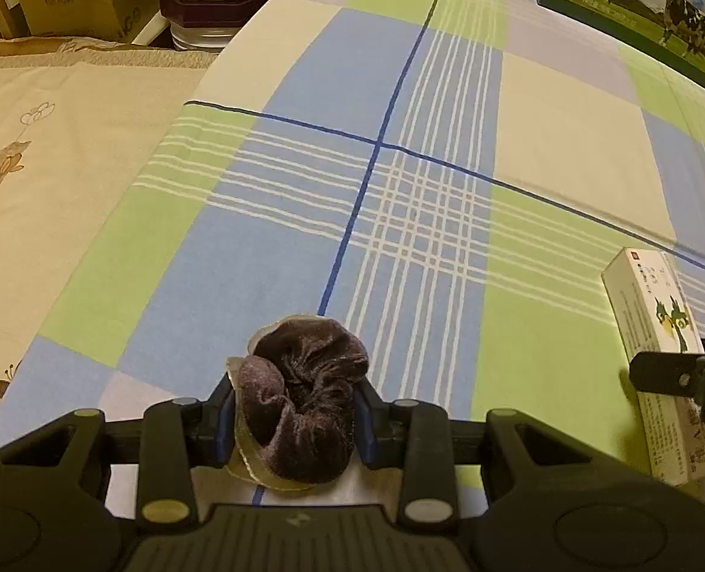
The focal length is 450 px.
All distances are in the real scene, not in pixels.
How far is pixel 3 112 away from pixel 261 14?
675 millimetres

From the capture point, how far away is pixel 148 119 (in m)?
0.63

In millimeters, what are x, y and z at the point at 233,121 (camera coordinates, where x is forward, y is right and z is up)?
(254, -71, 101)

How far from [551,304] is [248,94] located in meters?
0.22

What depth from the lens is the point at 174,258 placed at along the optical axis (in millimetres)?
200

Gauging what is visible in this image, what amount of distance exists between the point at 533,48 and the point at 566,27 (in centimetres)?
10.7

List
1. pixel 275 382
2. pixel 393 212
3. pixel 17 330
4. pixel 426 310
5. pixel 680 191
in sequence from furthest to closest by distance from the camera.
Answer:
1. pixel 17 330
2. pixel 680 191
3. pixel 393 212
4. pixel 426 310
5. pixel 275 382

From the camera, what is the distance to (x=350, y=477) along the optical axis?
15.7 centimetres

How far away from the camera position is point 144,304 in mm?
186

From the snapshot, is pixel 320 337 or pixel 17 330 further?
pixel 17 330

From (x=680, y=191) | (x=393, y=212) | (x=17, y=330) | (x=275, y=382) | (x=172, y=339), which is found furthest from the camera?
(x=17, y=330)

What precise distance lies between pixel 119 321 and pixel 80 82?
2.482 ft

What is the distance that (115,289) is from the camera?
187mm

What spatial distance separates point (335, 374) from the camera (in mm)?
141

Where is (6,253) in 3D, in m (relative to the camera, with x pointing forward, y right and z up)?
(0.480, -0.467, 0.042)

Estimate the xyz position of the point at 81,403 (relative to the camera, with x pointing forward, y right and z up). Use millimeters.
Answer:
(157, -111, -50)

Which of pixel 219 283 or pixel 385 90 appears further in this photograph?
pixel 385 90

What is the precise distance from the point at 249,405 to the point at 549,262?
7.00 inches

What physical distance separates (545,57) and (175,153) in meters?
0.33

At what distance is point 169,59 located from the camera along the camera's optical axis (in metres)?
0.72

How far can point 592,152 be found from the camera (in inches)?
11.23

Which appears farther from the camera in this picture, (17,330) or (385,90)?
(17,330)

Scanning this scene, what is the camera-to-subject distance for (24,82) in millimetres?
672
